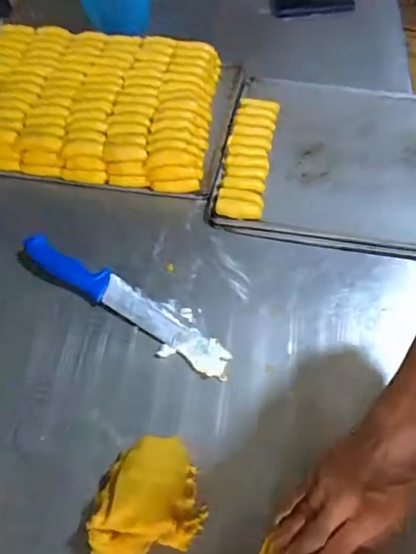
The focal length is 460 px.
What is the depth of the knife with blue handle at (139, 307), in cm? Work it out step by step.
Edges: (22, 249), (230, 353)
Real size ≈ 29.4 cm
Size in pixels = √((230 − 22)² + (353 − 249)²) = 233 px
Distance from the camera = focal length × real size / size in pixels = 460 × 29.4 / 233 = 58.0 cm
